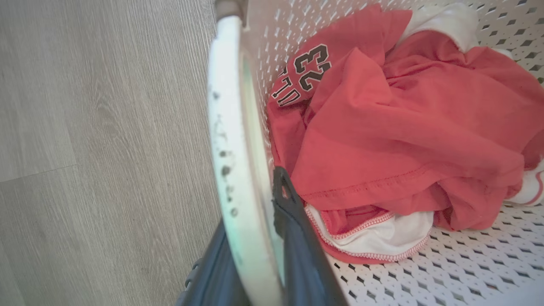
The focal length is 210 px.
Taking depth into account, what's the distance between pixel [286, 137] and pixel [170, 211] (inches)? Approximately 11.5 inches.
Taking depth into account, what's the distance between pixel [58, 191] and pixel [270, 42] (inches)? Approximately 17.9 inches.
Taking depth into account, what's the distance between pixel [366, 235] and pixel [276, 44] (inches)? Approximately 6.1 inches.
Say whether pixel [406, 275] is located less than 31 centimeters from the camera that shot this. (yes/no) Yes.
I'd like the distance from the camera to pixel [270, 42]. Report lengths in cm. Approximately 13.5 centimeters.
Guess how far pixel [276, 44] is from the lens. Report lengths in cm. Approximately 14.5 centimeters.
